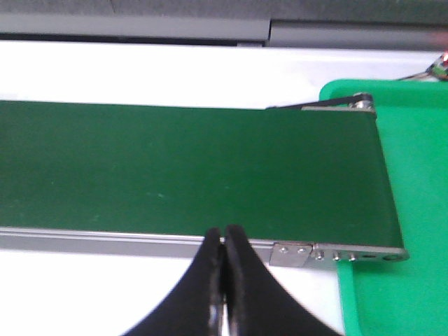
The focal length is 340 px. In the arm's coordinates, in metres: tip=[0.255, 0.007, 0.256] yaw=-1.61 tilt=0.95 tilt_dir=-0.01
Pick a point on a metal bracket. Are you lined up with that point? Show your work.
Metal bracket: pixel (287, 255)
Spot straight below the gripper: (240, 330)
Error right in the image ≈ 0.045 m
Error up in the image ≈ 0.065 m
Image right, in the arm's axes = (cos(yaw), sin(yaw)) = (cos(-1.61), sin(-1.61)) = (-0.039, -0.999)
Image up, in the arm's axes = (-sin(yaw), cos(yaw)) = (0.999, -0.039)
Move = error right · image right + error up · image up = 0.045 · (-0.039, -0.999) + 0.065 · (0.999, -0.039) = (0.063, -0.047) m
New position = tip + move = (0.255, 0.007) + (0.063, -0.047) = (0.318, -0.040) m
Distance to move = √(0.063² + (-0.047)²) = 0.079 m
Lined up (within 0.02 m)? 0.079 ≥ 0.02, so no
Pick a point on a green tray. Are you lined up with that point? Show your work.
Green tray: pixel (400, 297)
Spot straight below the gripper: (240, 330)
Error right in the image ≈ 0.155 m
Error up in the image ≈ 0.036 m
Image right, in the arm's axes = (cos(yaw), sin(yaw)) = (cos(-1.61), sin(-1.61)) = (-0.039, -0.999)
Image up, in the arm's axes = (-sin(yaw), cos(yaw)) = (0.999, -0.039)
Move = error right · image right + error up · image up = 0.155 · (-0.039, -0.999) + 0.036 · (0.999, -0.039) = (0.030, -0.156) m
New position = tip + move = (0.255, 0.007) + (0.030, -0.156) = (0.285, -0.149) m
Distance to move = √(0.030² + (-0.156)²) = 0.159 m
Lined up (within 0.02 m)? 0.159 ≥ 0.02, so no
